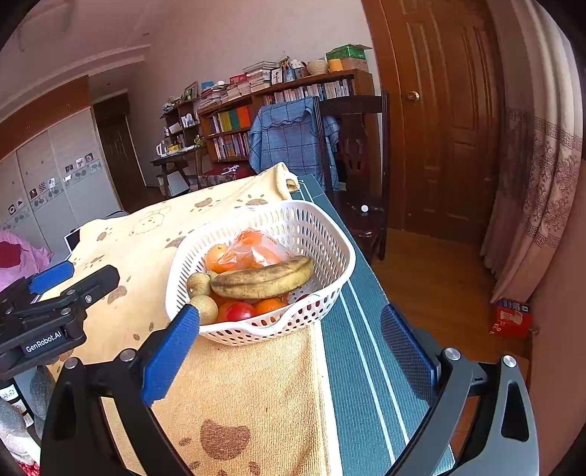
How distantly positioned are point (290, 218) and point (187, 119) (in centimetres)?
265.8

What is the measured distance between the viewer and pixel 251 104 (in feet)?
5.252

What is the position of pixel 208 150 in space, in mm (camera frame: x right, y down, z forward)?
(-840, -880, 2094)

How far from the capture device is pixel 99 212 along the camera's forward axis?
2.704 metres

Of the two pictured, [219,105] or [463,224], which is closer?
[463,224]

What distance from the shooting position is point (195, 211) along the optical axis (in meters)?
0.481

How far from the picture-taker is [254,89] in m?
1.403

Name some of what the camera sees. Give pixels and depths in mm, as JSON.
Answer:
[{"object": "white basket", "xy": [330, 236], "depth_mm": 224}, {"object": "spotted banana", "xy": [262, 279], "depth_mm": 188}, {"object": "tomato", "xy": [240, 311], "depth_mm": 175}, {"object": "green mat", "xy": [362, 357], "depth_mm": 178}]

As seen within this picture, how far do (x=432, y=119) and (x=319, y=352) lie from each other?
1412 mm

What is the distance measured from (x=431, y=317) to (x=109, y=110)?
6088 mm

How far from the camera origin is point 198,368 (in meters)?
0.181

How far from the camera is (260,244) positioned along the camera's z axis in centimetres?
23.5

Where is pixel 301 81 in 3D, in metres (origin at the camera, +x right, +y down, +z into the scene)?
(0.058, -0.978, 1.202)

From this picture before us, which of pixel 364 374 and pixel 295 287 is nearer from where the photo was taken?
pixel 364 374

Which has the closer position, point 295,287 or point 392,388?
point 392,388

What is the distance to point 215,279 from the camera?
0.196 metres

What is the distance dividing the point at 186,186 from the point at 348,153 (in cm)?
270.4

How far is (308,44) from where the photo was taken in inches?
46.47
